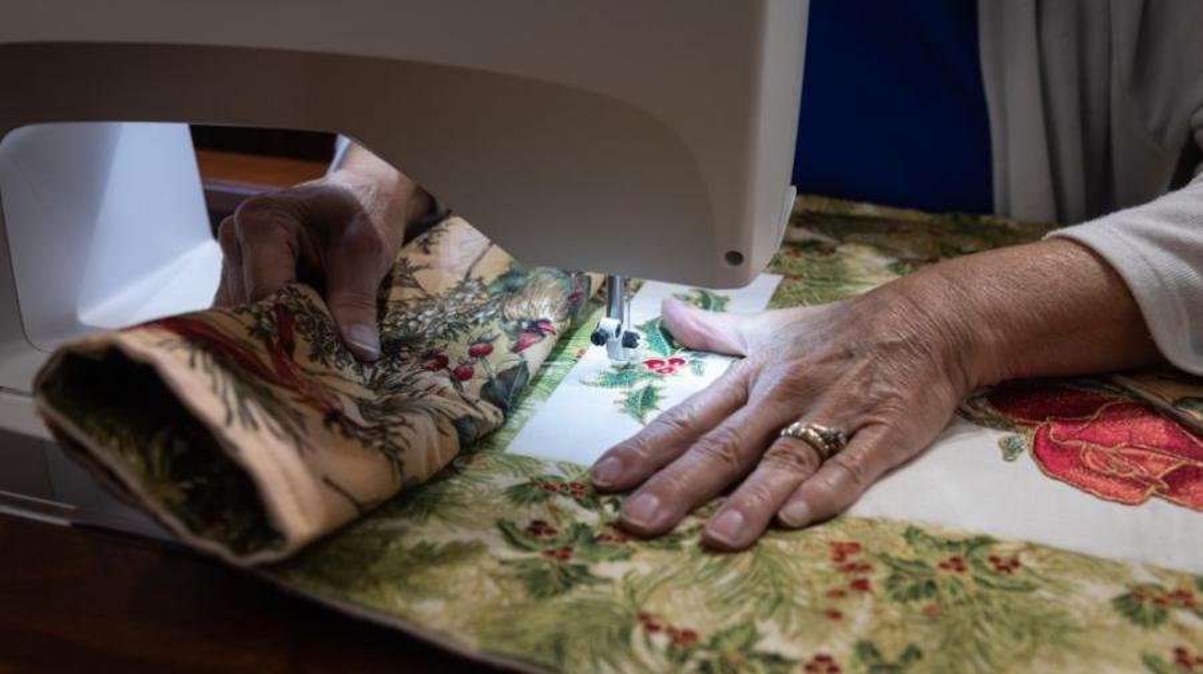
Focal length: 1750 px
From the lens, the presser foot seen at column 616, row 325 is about 63.6 centimetres away.
